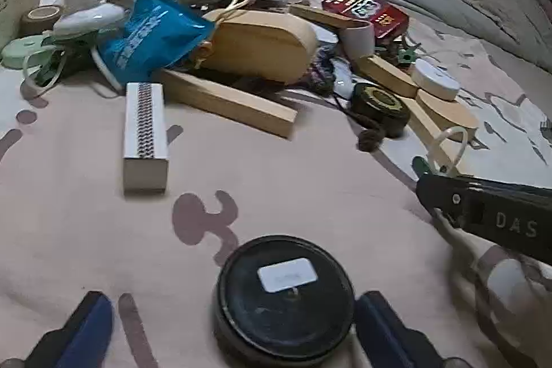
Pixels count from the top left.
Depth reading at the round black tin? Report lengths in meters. Around 0.107 m.
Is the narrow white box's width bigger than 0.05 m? No.
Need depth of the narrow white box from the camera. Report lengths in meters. Around 0.146 m.
